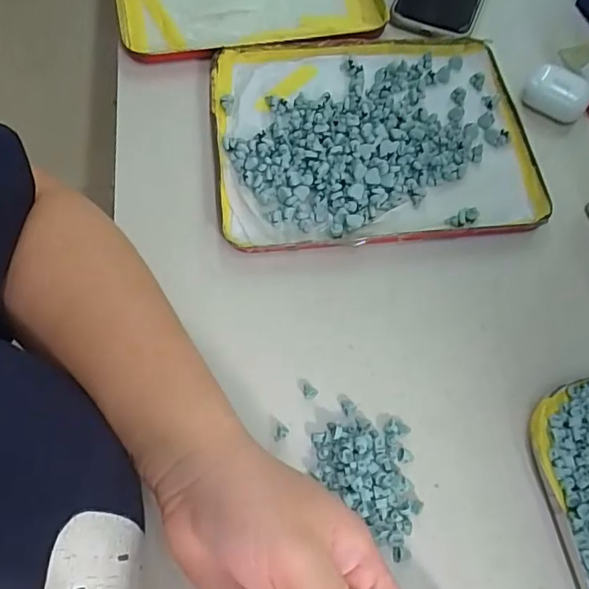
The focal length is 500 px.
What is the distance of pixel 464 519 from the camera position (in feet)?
0.969

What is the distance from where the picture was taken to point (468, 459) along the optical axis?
311 mm

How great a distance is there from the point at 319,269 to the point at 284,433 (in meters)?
0.117

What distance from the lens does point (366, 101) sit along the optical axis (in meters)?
0.421

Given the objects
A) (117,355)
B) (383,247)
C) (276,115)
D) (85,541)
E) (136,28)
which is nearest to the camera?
(85,541)

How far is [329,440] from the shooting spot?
304 mm

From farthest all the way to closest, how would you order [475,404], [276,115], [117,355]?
[276,115] → [475,404] → [117,355]

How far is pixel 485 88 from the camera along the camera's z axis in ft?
1.427

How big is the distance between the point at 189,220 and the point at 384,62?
231mm

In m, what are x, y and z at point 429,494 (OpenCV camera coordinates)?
(0.081, 0.119, 0.299)

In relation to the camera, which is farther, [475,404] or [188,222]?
[188,222]

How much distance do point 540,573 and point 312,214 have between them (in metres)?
0.265

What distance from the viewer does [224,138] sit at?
395 mm

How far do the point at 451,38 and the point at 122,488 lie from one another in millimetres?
456

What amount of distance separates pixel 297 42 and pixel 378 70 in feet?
0.250

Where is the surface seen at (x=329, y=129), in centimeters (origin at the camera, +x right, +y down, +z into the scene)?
(2.7, -13.0, 39.7)

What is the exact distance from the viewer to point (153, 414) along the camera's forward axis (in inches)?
9.52

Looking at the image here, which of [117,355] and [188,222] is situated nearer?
[117,355]

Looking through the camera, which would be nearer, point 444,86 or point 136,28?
point 444,86

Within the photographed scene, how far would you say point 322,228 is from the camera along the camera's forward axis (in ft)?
1.205

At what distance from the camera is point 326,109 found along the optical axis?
406 millimetres

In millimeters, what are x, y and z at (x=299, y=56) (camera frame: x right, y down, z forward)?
(5, -213, 449)

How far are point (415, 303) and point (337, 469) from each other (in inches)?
4.95
